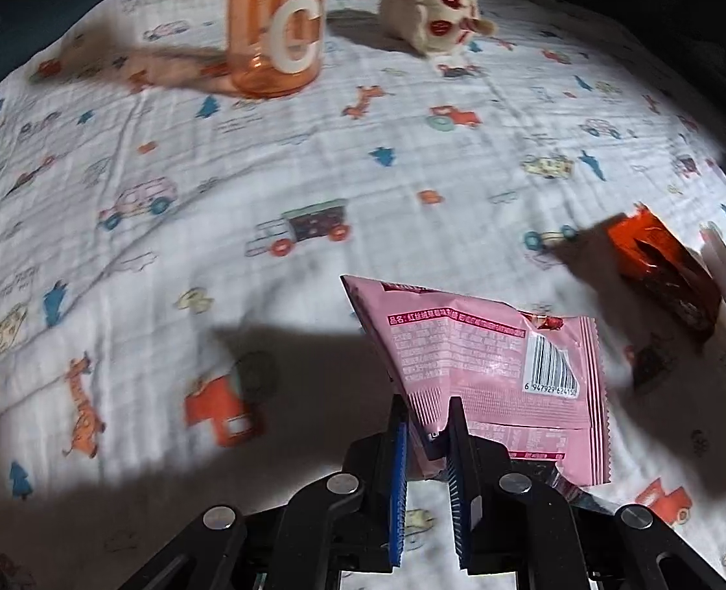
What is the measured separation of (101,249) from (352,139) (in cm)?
16.7

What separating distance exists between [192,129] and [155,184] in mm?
56

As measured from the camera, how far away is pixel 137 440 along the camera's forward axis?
0.460 feet

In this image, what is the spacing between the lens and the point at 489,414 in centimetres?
12.6

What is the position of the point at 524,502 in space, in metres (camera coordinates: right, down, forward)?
(0.029, 0.039, 0.063)

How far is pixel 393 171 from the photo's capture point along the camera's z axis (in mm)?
230

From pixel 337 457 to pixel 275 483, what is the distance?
2.6 cm

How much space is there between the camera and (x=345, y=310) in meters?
0.180

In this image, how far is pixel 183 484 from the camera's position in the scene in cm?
13.4

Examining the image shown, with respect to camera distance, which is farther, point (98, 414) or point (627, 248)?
point (627, 248)

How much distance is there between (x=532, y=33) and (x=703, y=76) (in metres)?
0.408

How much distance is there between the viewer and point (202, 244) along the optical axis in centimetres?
19.3

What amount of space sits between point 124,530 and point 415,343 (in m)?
0.141

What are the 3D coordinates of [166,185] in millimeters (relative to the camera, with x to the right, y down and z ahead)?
(-120, -65, 214)

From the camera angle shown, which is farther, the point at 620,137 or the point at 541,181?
the point at 620,137

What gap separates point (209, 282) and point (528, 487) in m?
0.162

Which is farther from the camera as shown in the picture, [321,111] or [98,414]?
[321,111]

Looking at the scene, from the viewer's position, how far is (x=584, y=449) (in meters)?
0.128

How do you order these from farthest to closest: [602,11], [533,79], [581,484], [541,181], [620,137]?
1. [602,11]
2. [533,79]
3. [620,137]
4. [541,181]
5. [581,484]

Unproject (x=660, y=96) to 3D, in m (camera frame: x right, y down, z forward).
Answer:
(0.398, -0.286, 0.387)

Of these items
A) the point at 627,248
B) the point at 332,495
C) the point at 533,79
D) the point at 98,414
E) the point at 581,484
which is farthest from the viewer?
the point at 533,79

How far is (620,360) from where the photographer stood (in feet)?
0.571

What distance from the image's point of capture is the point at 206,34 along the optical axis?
332 mm
